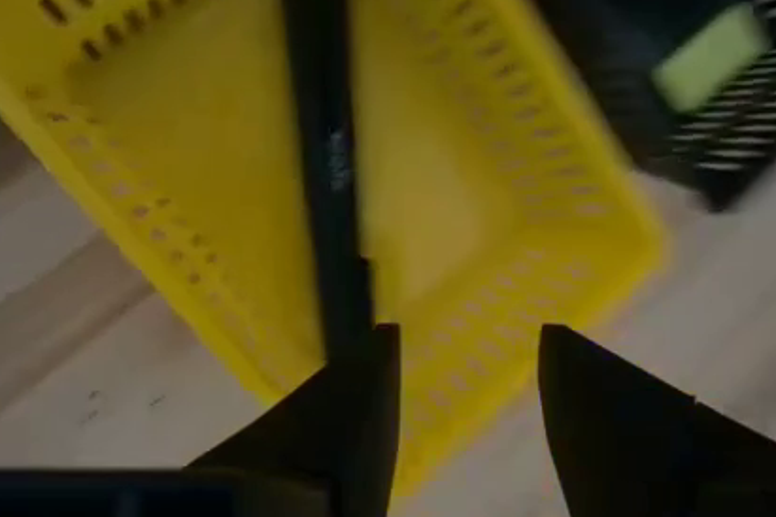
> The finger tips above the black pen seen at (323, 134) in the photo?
no
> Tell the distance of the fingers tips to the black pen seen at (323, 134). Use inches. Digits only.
4.1
